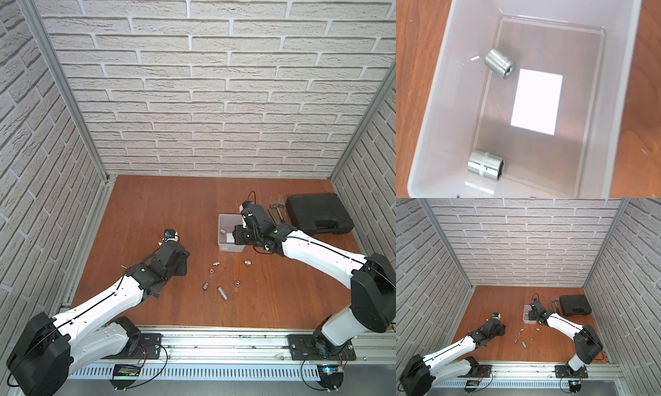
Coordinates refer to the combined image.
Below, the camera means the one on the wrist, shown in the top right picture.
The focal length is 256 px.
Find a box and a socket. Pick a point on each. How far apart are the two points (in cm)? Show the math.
Box: at (442, 121), depth ≈ 17.3 cm
Socket: at (486, 168), depth ≈ 19.6 cm
Difference across the image ≈ 4.7 cm
Depth difference = 19.6 - 17.3 = 2.3 cm
Straight-line distance = √(difference across the image² + depth difference²) = √(4.7² + 2.3²) = 5.2 cm
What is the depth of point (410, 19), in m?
0.270
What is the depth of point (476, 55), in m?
0.201
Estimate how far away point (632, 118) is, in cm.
19.1
